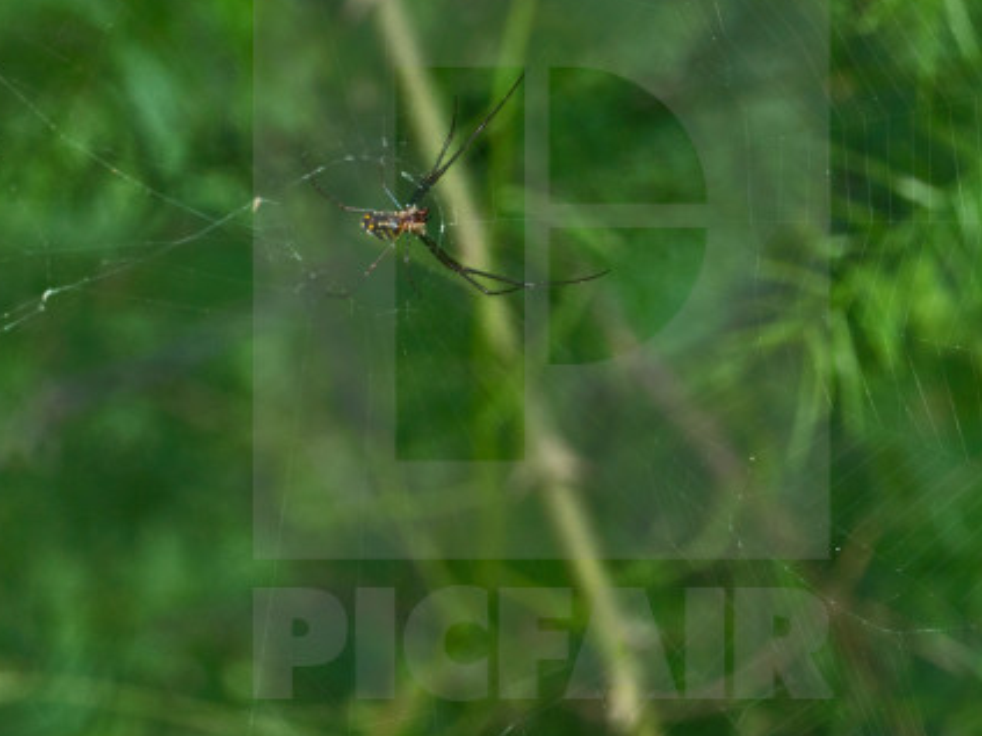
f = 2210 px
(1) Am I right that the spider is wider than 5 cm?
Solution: no
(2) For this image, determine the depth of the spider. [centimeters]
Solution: That's 25.2 cm.
